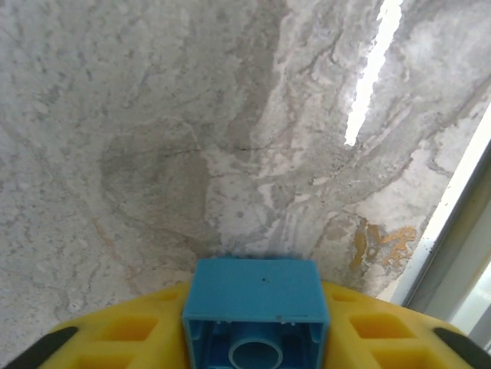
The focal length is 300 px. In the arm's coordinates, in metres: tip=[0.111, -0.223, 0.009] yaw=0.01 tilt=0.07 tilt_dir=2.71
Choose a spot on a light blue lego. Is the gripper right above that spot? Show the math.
Light blue lego: at (258, 295)
Going straight down, the gripper lands at: (253, 298)
Offset right in the picture ≈ 0.002 m
Offset up in the picture ≈ 0.018 m
Picture right, in the arm's axes = (cos(yaw), sin(yaw)) = (cos(0.01), sin(0.01)) = (1.000, 0.010)
Picture up, in the arm's axes = (-sin(yaw), cos(yaw)) = (-0.010, 1.000)
Move = offset right × picture right + offset up × picture up = 0.002 × (1.000, 0.010) + 0.018 × (-0.010, 1.000) = (0.002, 0.018) m
Goal = tip + move = (0.111, -0.223) + (0.002, 0.018) = (0.113, -0.205) m
Length of the move = √(0.002² + 0.018²) = 0.018 m
Lined up (within 0.02 m)? 0.018 < 0.02, so yes
